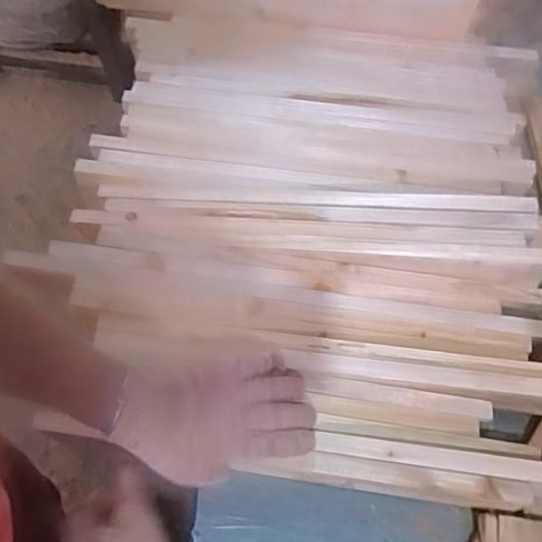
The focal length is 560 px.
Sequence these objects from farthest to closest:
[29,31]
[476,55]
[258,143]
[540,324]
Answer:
[29,31] → [476,55] → [258,143] → [540,324]

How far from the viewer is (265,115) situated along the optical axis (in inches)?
28.47

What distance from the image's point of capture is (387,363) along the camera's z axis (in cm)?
55.2

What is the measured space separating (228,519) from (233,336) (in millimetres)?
193

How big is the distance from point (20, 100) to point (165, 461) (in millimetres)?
1758

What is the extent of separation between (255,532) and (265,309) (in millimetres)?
232

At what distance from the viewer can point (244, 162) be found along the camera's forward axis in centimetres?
68.6

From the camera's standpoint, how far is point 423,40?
76.9cm

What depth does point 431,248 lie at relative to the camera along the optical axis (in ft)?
1.95

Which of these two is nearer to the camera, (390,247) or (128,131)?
(390,247)

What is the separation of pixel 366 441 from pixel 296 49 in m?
0.53

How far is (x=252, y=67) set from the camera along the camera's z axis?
2.495ft

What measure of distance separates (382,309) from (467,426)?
5.66 inches

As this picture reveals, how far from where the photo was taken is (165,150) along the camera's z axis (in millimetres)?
697

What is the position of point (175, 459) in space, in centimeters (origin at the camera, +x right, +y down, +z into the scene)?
(-8.4, 16.7, 48.8)

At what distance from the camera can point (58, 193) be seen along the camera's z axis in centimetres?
171.4

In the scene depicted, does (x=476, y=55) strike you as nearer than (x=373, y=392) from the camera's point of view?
No

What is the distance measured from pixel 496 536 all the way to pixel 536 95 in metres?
0.59

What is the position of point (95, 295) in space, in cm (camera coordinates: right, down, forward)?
(-19.6, 2.7, 61.7)

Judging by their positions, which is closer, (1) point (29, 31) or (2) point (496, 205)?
(2) point (496, 205)

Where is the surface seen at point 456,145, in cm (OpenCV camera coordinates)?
(23.0, -15.6, 70.1)

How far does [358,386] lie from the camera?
22.24 inches

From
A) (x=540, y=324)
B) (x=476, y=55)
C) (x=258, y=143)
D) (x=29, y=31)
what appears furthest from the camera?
(x=29, y=31)
